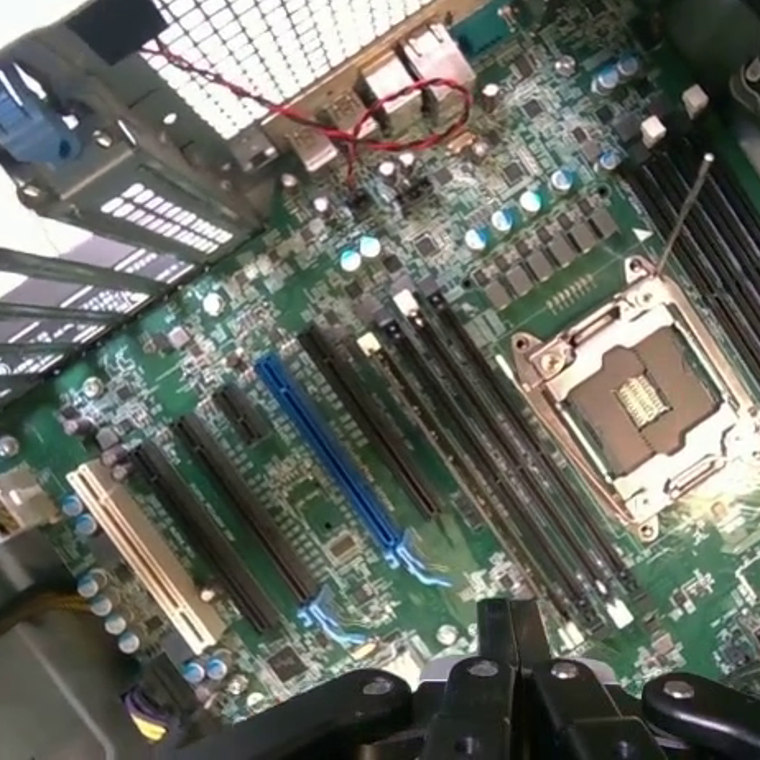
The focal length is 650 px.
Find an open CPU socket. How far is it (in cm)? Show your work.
Pixel: (640, 403)
Edge pixels: (587, 316), (697, 487)
Span in pixels = √((697 − 587)² + (487 − 316)²) = 203 px
Actual span ≈ 8.4 cm
Depth = focal length × actual span ÷ span in pixels = 650 × 8.4 ÷ 203 = 26.9 cm
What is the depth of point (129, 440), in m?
0.260
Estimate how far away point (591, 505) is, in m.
0.268
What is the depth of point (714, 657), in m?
0.273
